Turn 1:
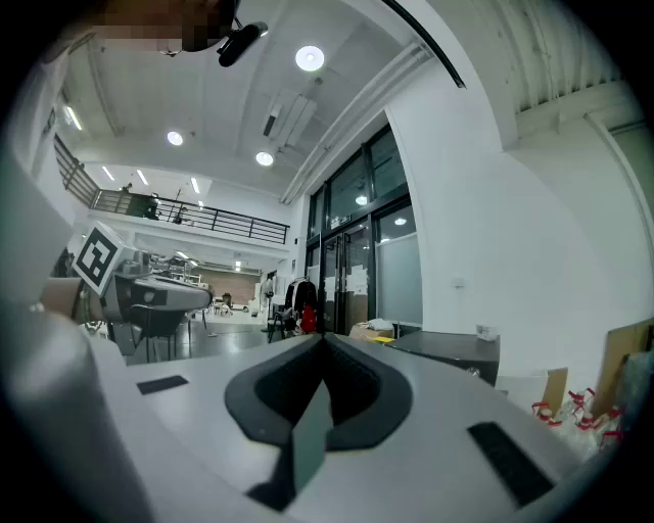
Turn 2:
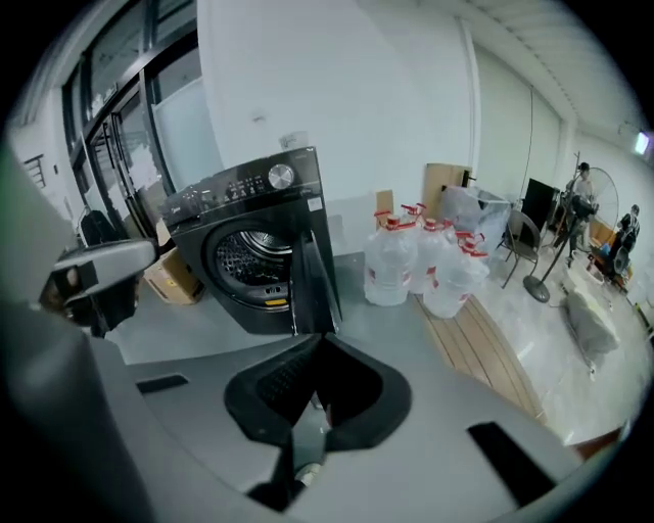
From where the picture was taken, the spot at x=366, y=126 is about 95 cm away.
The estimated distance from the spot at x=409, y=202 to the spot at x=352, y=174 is 62 cm.
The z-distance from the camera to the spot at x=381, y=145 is 104 cm.
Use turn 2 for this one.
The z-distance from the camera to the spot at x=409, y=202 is 133 cm.
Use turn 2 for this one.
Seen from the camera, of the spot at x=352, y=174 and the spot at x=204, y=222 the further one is the spot at x=352, y=174.
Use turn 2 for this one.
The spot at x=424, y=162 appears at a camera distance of 112 cm.
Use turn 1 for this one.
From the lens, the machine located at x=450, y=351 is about 56 cm away.
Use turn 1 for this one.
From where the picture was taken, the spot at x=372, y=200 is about 289 cm away.
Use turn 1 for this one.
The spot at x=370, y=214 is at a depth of 274 cm.
